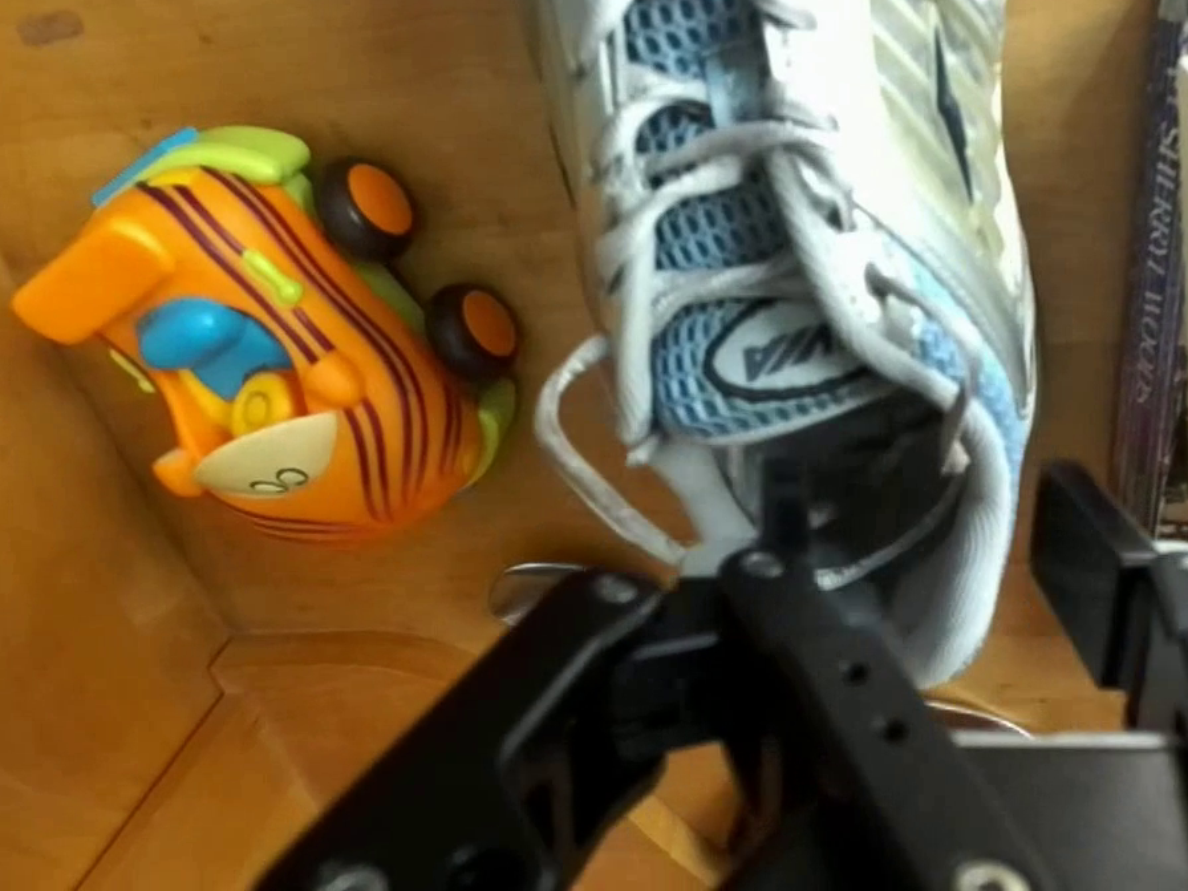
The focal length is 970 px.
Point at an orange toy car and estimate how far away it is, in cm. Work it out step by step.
Location: (275, 335)
Endpoints: (134, 165), (433, 509)
Size in the image = sqrt((433 - 134)^2 + (509 - 165)^2) = 456 px
Real size ≈ 11.4 cm
Distance from the camera = focal length * real size / size in the image = 970 * 11.4 / 456 = 24.2 cm
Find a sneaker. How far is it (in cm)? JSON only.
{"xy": [770, 63], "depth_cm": 15.4}
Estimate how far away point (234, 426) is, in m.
0.25
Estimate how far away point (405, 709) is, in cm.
38.0
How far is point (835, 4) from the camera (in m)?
0.16
